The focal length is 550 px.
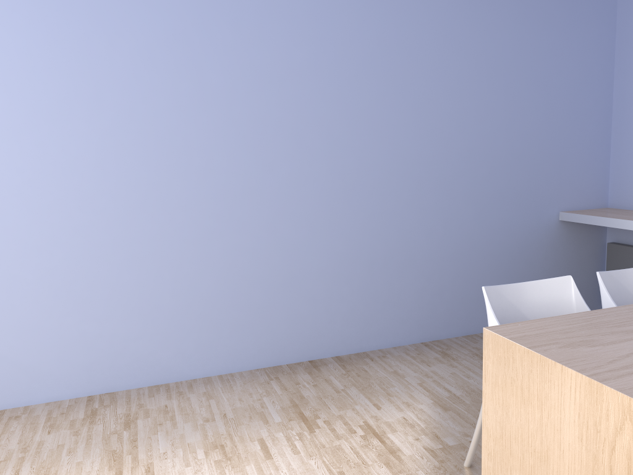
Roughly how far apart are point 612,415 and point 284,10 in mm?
2722

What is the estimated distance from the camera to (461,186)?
3.77 meters

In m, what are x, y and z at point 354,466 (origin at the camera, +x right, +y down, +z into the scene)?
(0.16, 0.98, 2.35)

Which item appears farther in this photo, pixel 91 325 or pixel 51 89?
pixel 91 325

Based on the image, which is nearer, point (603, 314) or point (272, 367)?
point (603, 314)

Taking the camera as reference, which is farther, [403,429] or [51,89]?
[51,89]

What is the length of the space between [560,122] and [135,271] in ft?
10.2

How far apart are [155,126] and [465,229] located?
216 cm

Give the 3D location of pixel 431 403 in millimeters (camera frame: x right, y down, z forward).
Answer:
(612, 881, 2911)

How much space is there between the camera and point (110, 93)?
2981 mm

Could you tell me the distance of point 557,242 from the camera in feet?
13.4

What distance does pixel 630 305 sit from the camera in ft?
6.88

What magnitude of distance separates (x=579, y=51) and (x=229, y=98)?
2560 mm

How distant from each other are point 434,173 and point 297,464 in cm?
212

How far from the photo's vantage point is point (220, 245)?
10.8 feet

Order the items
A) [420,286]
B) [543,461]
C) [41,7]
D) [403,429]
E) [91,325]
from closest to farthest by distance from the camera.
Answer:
[543,461] → [403,429] → [41,7] → [91,325] → [420,286]

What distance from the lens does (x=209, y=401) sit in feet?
9.93

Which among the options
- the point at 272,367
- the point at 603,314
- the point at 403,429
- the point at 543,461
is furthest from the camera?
the point at 272,367

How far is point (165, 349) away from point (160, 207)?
84cm

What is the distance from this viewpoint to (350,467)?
7.70ft

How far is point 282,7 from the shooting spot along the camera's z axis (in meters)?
3.22

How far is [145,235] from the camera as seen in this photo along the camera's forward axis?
314 cm

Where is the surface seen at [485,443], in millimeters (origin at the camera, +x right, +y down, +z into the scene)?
(599, 729, 1943)
